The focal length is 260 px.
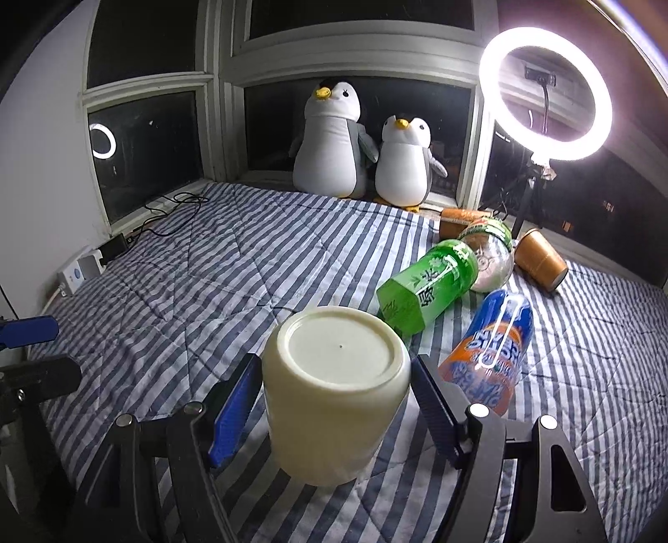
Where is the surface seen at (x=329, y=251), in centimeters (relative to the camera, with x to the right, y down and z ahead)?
(-0.9, -5.5, 37.4)

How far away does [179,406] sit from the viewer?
17.8 centimetres

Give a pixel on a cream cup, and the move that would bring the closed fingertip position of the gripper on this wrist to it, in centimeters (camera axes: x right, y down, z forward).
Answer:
(334,393), offset (-0.2, 0.1, -4.1)

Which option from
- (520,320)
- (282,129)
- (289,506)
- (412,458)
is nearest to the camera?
(289,506)

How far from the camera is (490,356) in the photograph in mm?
158

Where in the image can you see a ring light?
(542,92)

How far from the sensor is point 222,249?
1.248ft

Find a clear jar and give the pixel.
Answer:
(488, 250)

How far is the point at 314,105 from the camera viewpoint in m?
0.455

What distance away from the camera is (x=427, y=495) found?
13.0cm

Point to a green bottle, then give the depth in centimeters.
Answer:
(425, 284), 22.8 centimeters

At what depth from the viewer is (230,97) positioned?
0.577 m

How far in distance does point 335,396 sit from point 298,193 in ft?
1.752

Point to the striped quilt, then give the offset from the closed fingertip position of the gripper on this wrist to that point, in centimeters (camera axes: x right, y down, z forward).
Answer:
(217, 267), offset (-16.9, -6.8, 21.2)

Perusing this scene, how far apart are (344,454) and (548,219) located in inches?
28.33

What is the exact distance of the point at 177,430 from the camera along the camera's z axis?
0.201ft

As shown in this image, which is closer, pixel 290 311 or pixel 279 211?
pixel 290 311

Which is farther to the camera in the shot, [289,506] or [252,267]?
[252,267]

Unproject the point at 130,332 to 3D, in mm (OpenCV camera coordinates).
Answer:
(-248, 52, 237)

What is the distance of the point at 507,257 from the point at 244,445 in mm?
330

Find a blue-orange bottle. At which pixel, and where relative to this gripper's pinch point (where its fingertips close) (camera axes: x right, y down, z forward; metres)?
[488, 351], offset (0.111, 0.009, 0.032)

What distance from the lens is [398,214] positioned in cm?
47.5

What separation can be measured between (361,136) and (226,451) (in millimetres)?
578
